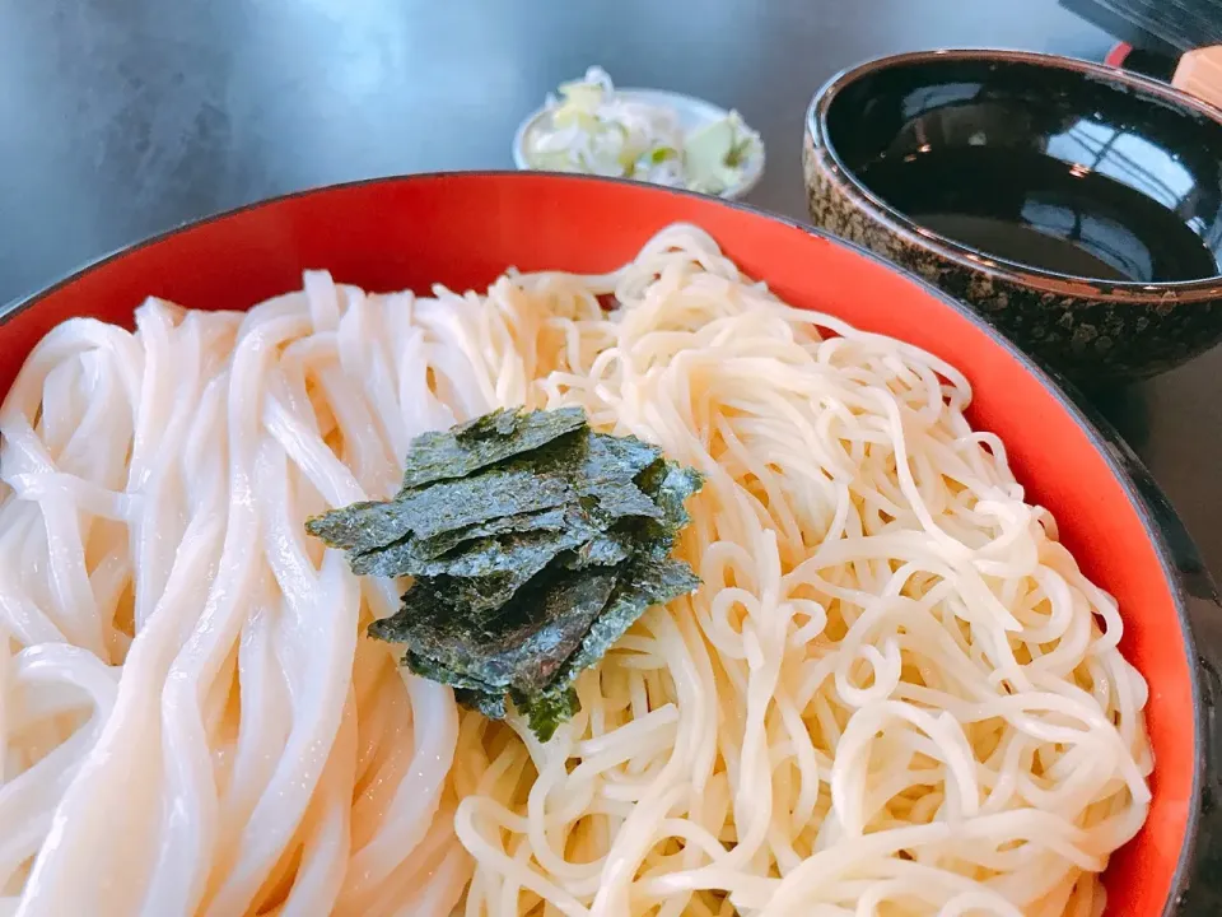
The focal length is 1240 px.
Looking at this picture, how long is the condiment on white dish at pixel 640,139? Answer: 82 mm
Estimate the distance from the camera to the small white dish at pixel 686,120. Answer: 458 mm
Work out how long the small white dish at pixel 686,120 is. Answer: 88 mm
